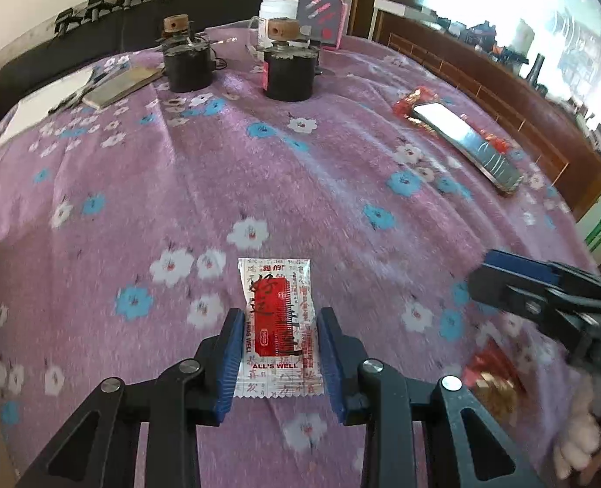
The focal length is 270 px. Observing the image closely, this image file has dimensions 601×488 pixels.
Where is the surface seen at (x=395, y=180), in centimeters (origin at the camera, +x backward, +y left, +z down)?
(-20.5, -7.7, -5.1)

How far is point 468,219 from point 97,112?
42.3cm

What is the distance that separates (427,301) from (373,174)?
0.355 feet

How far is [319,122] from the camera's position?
9.36 inches

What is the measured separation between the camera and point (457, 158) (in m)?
0.247

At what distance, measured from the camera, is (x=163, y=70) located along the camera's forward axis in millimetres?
292

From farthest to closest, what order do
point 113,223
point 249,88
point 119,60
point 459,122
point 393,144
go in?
point 119,60
point 459,122
point 249,88
point 393,144
point 113,223

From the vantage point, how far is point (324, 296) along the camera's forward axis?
144 mm

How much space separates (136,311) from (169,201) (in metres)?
0.078

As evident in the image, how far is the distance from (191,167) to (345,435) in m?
0.199

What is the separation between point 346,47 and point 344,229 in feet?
1.476

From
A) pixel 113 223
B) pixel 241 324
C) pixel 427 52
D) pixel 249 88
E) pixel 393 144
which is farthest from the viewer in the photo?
pixel 427 52

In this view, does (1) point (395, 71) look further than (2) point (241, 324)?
Yes

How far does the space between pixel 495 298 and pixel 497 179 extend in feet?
0.668

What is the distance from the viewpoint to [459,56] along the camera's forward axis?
2.238 feet

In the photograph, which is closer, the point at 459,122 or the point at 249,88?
the point at 249,88

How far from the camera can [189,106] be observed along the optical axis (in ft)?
0.783

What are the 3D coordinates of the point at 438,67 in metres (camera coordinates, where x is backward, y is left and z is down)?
(-0.793, -0.565, -0.696)

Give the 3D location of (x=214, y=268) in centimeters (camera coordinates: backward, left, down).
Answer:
(-14.5, 4.8, 1.4)

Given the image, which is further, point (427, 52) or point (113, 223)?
point (427, 52)

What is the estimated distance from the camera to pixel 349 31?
1.217 meters

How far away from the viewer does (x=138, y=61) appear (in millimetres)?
319

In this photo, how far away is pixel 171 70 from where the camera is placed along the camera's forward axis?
0.794 ft
